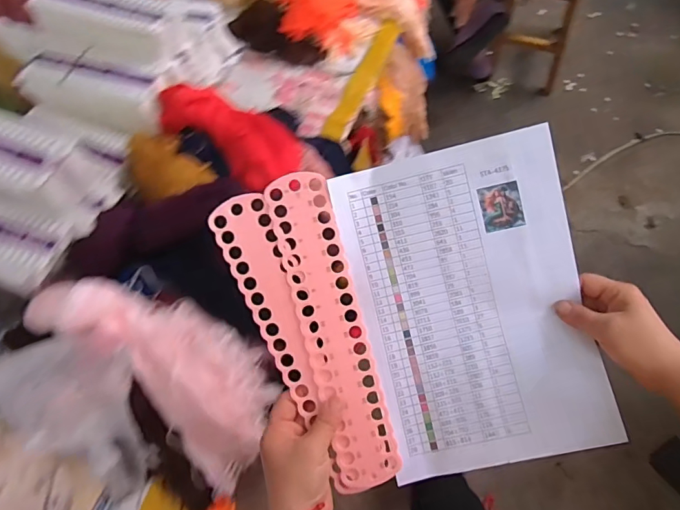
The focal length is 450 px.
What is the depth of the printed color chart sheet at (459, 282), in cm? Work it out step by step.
Opposite edges: (436, 150), (515, 462)
Actual size: about 30.2 cm
Size in the image = sqrt((515 - 436)^2 + (462 - 150)^2) = 322 px
Distance from the camera = focal length * actual size / size in the image = 450 * 30.2 / 322 = 42.2 cm
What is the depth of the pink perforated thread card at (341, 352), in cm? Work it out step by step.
Opposite edges: (293, 174), (371, 488)
Actual size: about 30.0 cm
Size in the image = sqrt((371 - 293)^2 + (488 - 174)^2) = 324 px
Distance from the camera = focal length * actual size / size in the image = 450 * 30.0 / 324 = 41.7 cm
